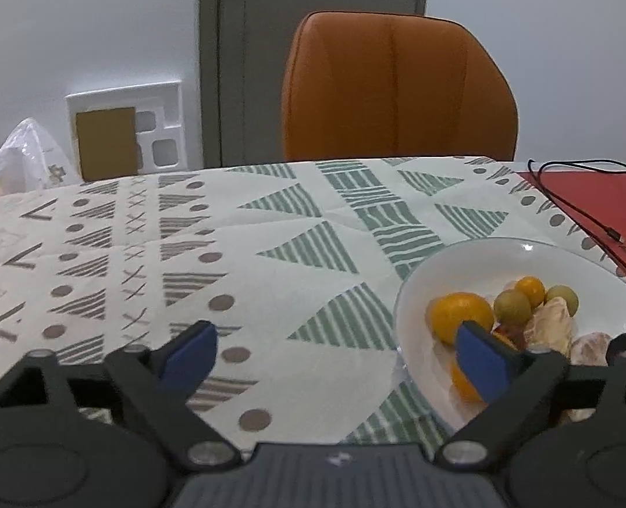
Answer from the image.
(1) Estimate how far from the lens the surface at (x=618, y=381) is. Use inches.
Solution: I'd say 3 inches.
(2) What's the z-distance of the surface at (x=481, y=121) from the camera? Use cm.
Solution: Roughly 76 centimeters.
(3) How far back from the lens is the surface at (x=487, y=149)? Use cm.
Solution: It's roughly 78 centimeters from the lens.
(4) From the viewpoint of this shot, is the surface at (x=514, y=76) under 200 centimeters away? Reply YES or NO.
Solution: YES
